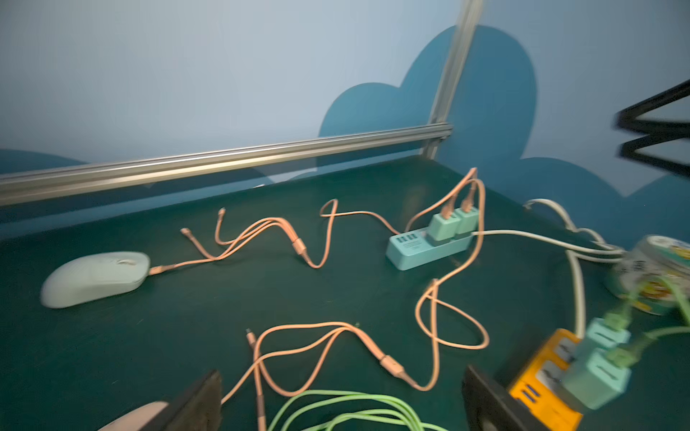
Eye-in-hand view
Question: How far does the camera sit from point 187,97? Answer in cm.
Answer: Roughly 39.5 centimetres from the viewpoint.

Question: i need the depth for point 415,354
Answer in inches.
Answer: Close to 11.2 inches.

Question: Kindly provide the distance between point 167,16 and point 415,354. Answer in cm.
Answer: Straight line: 53.4 centimetres.

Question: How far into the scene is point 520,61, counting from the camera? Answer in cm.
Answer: Looks like 52.8 centimetres.

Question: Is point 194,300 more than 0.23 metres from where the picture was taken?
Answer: yes

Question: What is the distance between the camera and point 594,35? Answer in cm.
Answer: Its depth is about 44.1 centimetres.

